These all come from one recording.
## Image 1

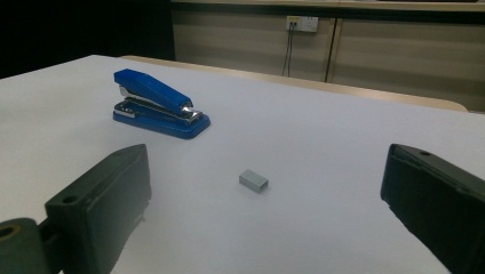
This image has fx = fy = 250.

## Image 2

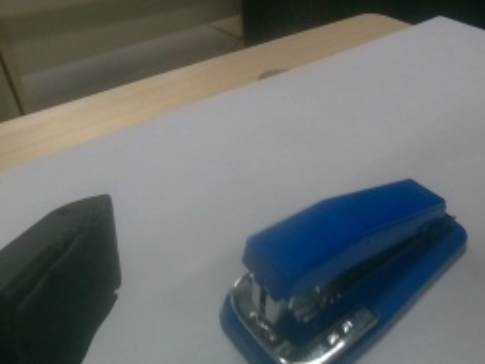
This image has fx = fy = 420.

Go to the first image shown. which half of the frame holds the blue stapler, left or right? Left
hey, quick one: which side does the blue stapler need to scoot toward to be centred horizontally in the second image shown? Left
